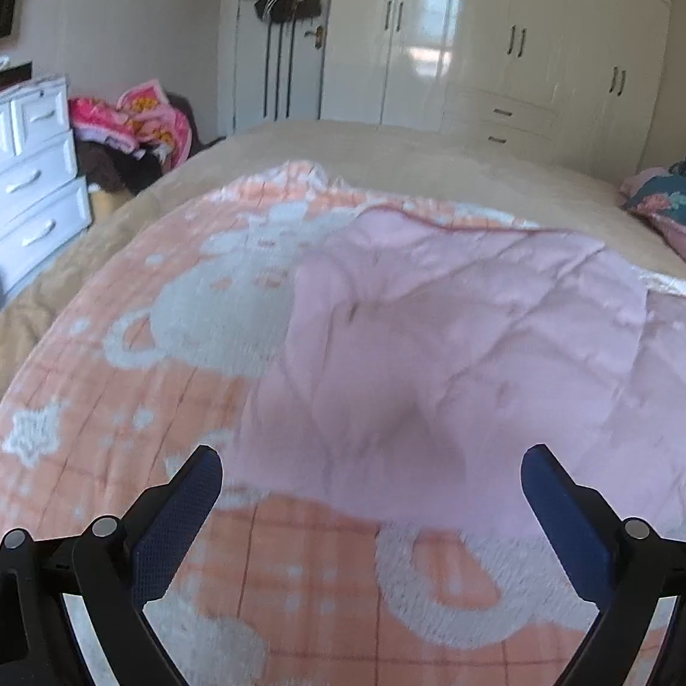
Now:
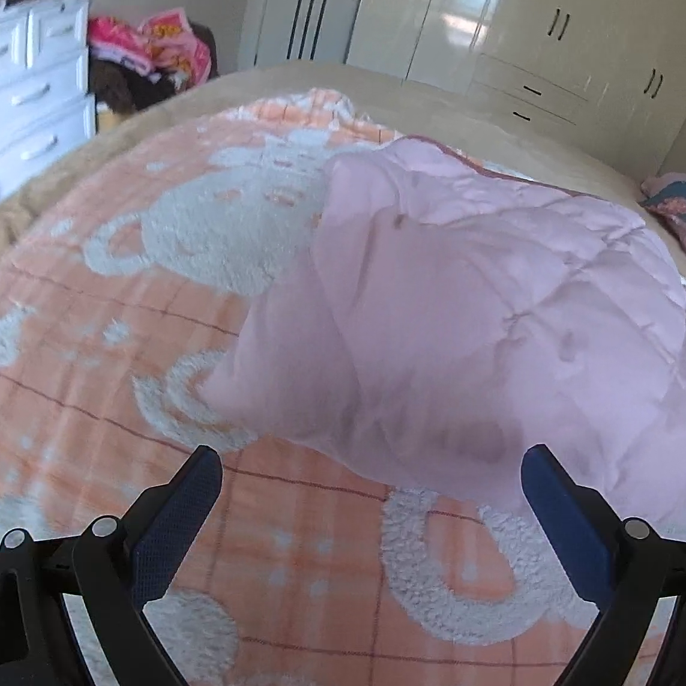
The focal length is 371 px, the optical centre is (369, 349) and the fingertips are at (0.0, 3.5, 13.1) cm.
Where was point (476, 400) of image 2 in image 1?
[424, 451]
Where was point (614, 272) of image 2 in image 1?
[558, 312]
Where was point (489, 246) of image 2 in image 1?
[432, 317]
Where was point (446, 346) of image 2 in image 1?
[395, 412]
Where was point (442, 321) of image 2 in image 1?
[393, 391]
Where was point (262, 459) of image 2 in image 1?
[273, 510]
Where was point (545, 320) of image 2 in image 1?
[482, 375]
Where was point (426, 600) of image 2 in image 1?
[419, 612]
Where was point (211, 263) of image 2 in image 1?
[215, 350]
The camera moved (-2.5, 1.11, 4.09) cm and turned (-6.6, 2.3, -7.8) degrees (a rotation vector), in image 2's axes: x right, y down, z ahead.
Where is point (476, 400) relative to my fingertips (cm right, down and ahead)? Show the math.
In image 1: (424, 451)
Lens distortion: small
Corrected for the turn = (424, 451) rotated by (6.6, -2.3, 7.8) degrees = (397, 411)
Parallax in x = 397 - 476 = -79 px
Pixels from centre = 397 - 369 = 28 px
Depth = (focal length * move right - pixels from centre * move ahead) / parallax = (371 * (-2.5) - 28 * 4.09) / (-79) = (-927.5 - 114.52) / (-79) = -1042.02 / (-79) = 13.2 cm
Right of the camera = (x - centre x) * depth / focal length = (476 - 369) * 13.2 / 371 = 3.8 cm
Down from the camera = (y - centre y) * depth / focal length = (400 - 349) * 13.2 / 371 = 1.8 cm
From the fingertips = (right, down, depth) - fingertips = (3.8, 1.8, 13.2) - (0.0, 3.5, 13.1) = (3.8, -1.7, 0.1) cm
Between the fingers? maybe
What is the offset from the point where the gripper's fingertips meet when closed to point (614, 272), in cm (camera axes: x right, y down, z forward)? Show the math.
In image 1: (558, 312)
Lens distortion: too large to triangulate
Depth by eye ≈ 17.4 cm
Right of the camera ≈ 14.0 cm
Down from the camera ≈ -4.4 cm
From the fingertips = (right, down, depth) - fingertips = (14.0, -4.4, 17.4) - (0.0, 3.5, 13.1) = (14.0, -7.9, 4.3) cm
Between the fingers? no
